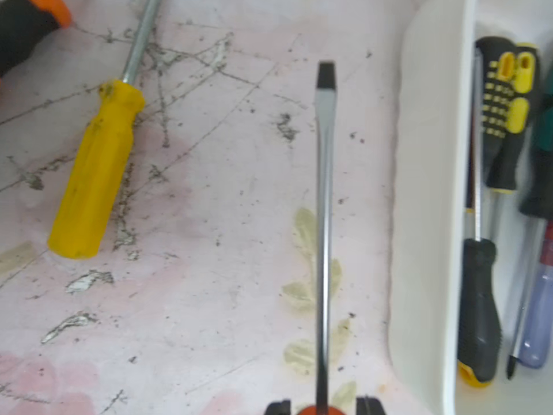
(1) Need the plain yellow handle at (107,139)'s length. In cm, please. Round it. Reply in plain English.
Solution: Maybe 7 cm.
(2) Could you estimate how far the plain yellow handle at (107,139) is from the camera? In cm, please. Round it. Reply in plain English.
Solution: Approximately 15 cm.
